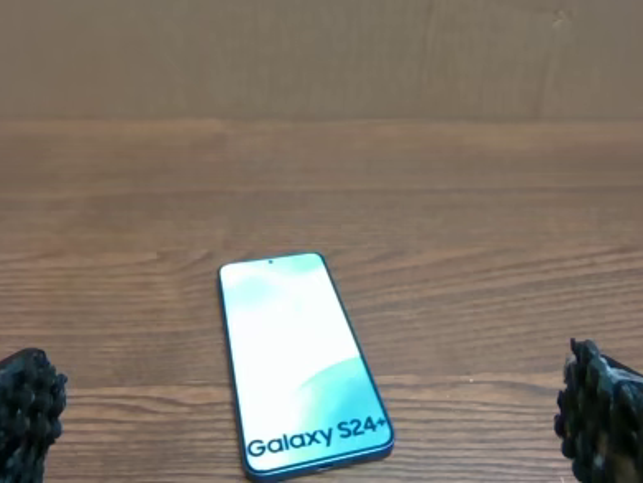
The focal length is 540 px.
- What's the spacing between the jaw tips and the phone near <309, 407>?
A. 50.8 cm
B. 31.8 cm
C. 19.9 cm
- C.
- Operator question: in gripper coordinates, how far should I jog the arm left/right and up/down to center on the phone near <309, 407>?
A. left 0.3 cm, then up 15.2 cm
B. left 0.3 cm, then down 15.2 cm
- B.
